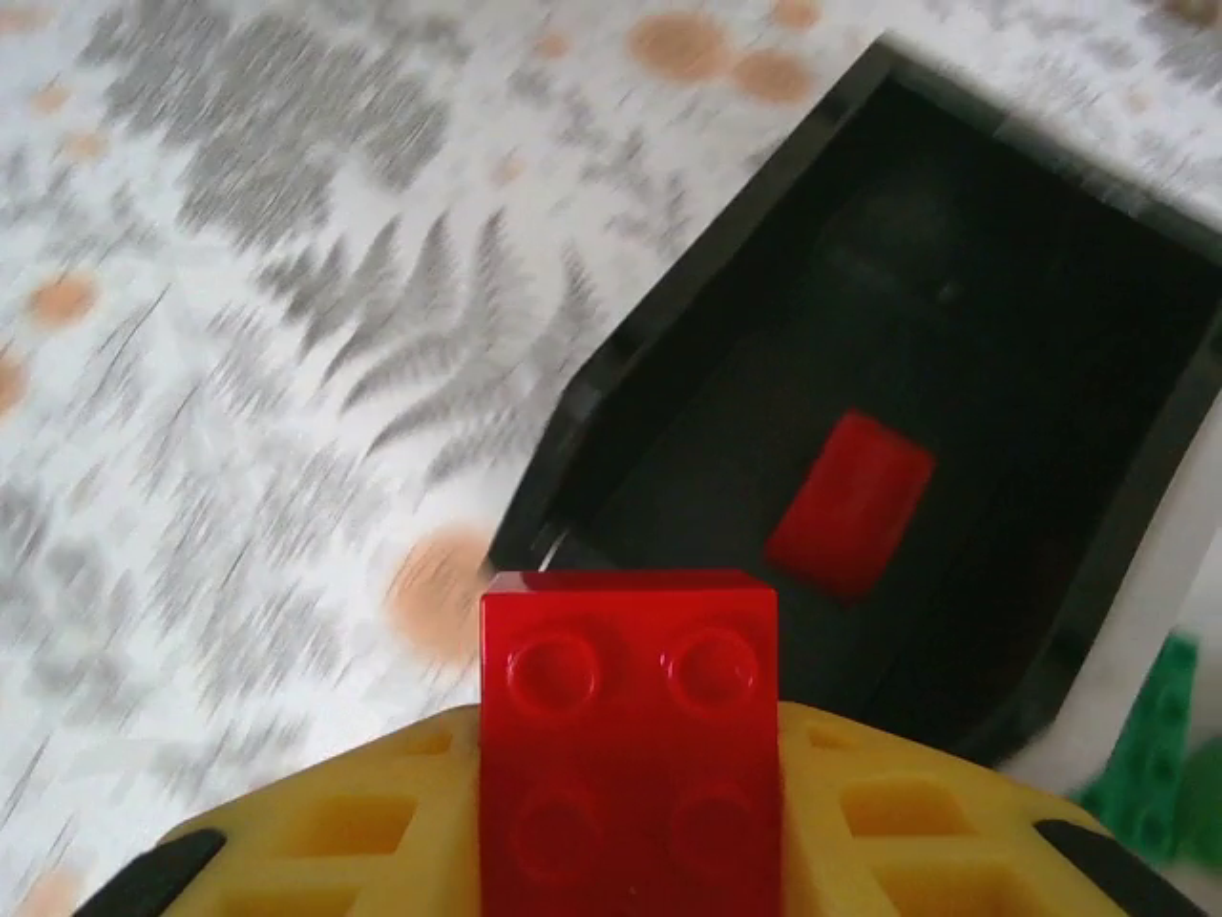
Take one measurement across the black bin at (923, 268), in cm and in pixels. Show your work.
Actual span ≈ 11.9 cm
Edges: (656, 286), (1143, 530)
Span in pixels = √((1143 - 656)² + (530 - 286)²) = 545 px
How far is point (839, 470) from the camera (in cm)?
21.7
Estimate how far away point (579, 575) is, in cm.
8.5
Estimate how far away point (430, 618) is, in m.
0.223
